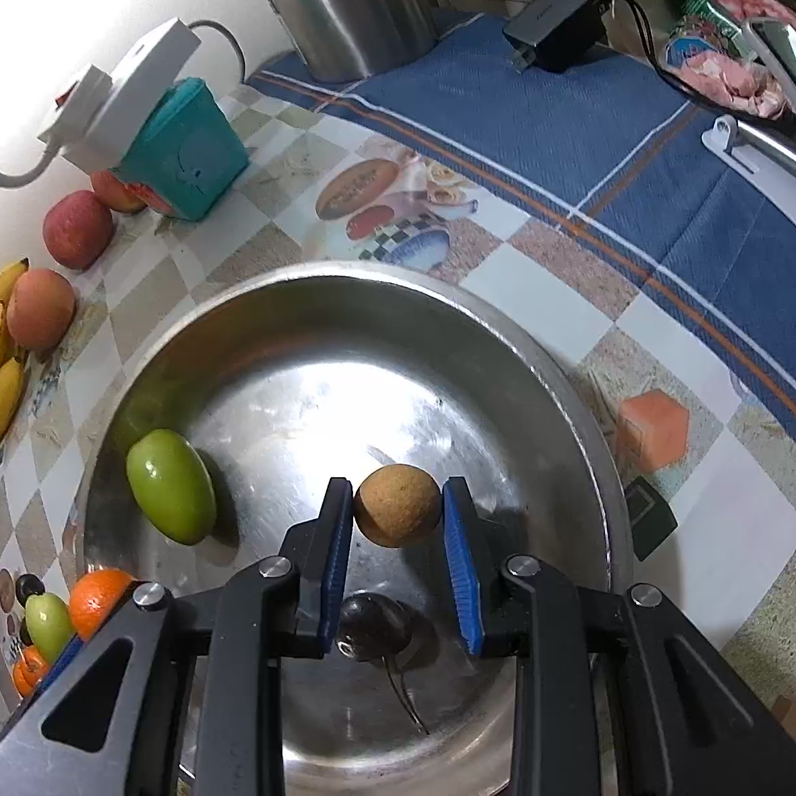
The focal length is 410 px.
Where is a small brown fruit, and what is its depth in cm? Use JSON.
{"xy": [395, 505], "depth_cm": 10.9}
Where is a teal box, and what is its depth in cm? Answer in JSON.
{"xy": [186, 155], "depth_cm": 21.5}
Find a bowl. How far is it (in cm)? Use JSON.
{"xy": [310, 374], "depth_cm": 17.7}
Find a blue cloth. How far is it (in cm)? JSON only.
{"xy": [598, 149], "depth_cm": 17.8}
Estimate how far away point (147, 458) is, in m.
0.15
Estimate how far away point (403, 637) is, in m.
0.12
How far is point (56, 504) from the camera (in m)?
0.21
